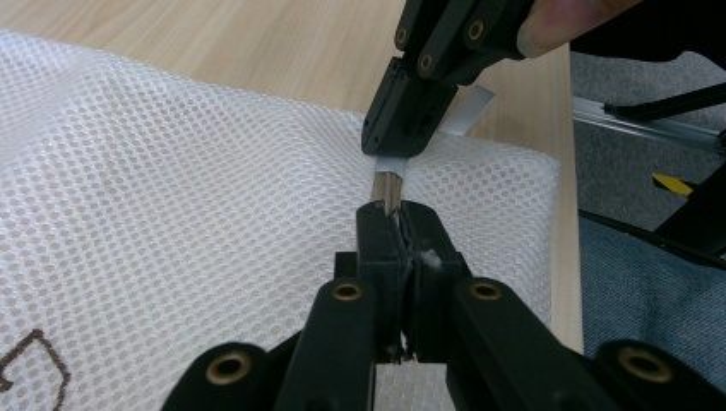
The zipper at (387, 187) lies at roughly 15.0 cm from the camera.
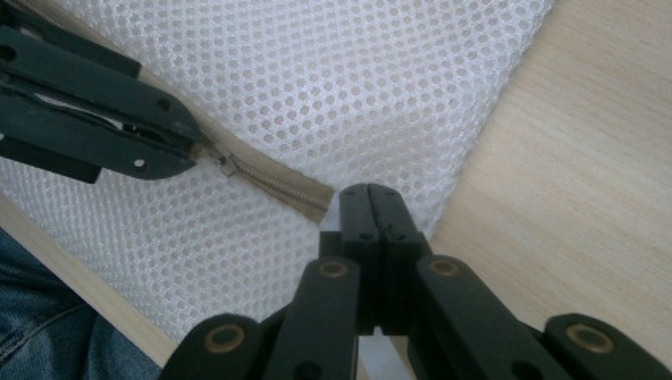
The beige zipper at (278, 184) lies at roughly 11.6 cm from the camera.
